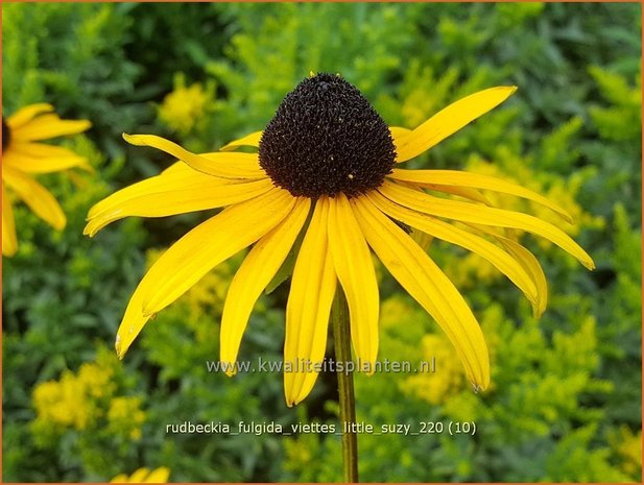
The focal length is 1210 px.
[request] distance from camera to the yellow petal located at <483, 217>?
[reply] 14.6 centimetres
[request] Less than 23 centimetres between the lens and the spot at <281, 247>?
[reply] yes
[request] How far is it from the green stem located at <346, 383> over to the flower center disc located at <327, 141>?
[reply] 3.0 centimetres
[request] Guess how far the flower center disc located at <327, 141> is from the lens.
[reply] 14.8 centimetres
